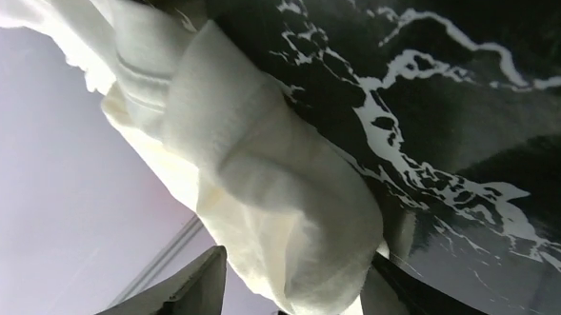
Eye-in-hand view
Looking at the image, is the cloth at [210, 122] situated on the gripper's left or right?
Left
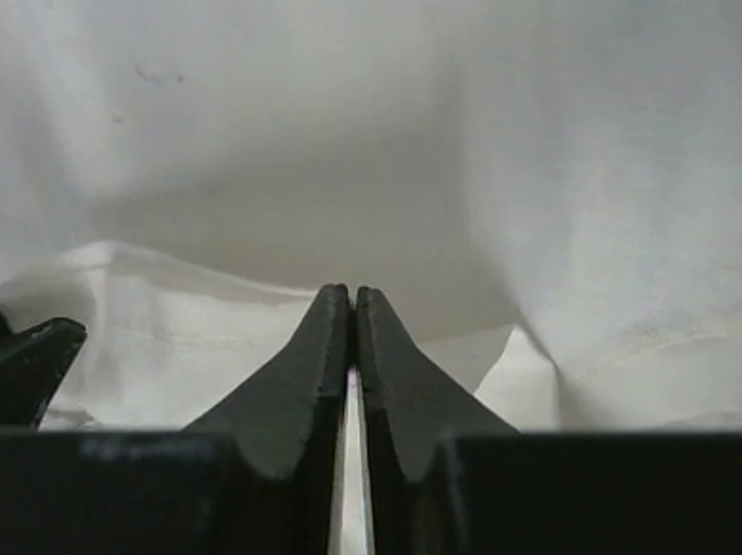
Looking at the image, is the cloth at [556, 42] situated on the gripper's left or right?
Right
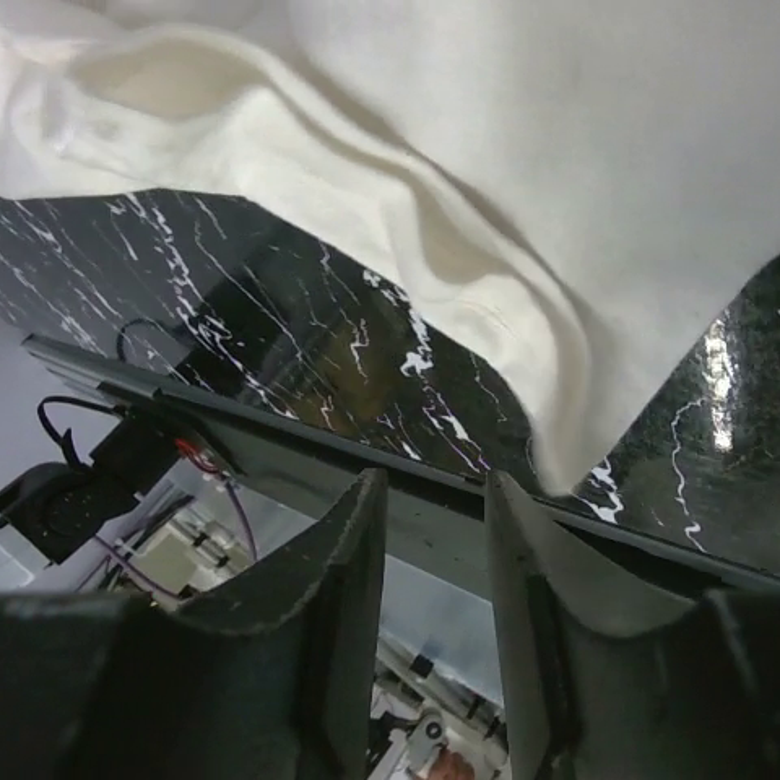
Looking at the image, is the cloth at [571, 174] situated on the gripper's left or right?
Right
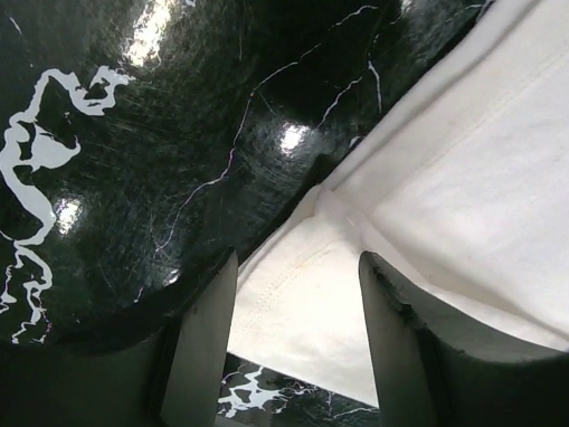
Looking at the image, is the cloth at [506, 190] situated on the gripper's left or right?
Right
